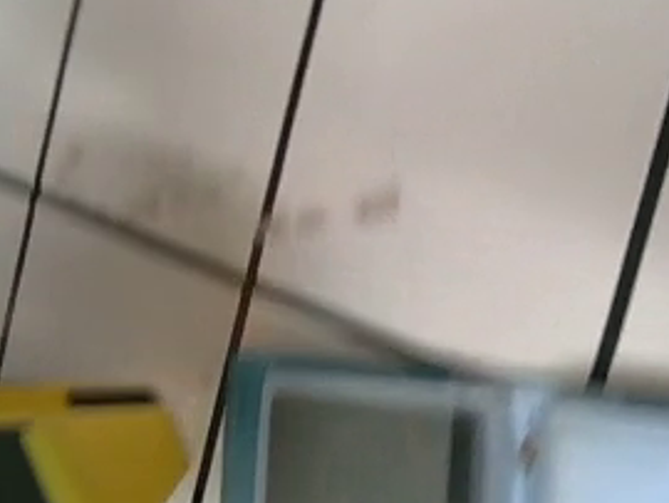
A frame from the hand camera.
Prompt: From the viewpoint of this shot, is the surface at (x=598, y=204) under 30cm away?
Options: Yes | No
Response: Yes

Prompt: For this image, determine the depth of the surface at (x=375, y=288).
Options: 15cm | 23cm
Response: 23cm

Prompt: How far are the surface at (x=598, y=204) and the surface at (x=541, y=335) from each other?
Options: 3cm | 5cm
Response: 3cm

Prompt: I'd like the distance from the camera to the surface at (x=469, y=375).
Options: 78cm | 149cm | 41cm | 21cm
Response: 21cm

Prompt: Depth-wise, the surface at (x=541, y=335) or the surface at (x=291, y=70): which comes first?
Options: the surface at (x=541, y=335) | the surface at (x=291, y=70)
Response: the surface at (x=541, y=335)

Prompt: How much distance separates the camera from the surface at (x=382, y=407)?
Options: 47cm | 100cm | 22cm | 212cm
Response: 22cm

Prompt: Determine the distance from the surface at (x=291, y=70) to the surface at (x=382, y=407).
Options: 13cm | 4cm | 9cm | 6cm
Response: 9cm

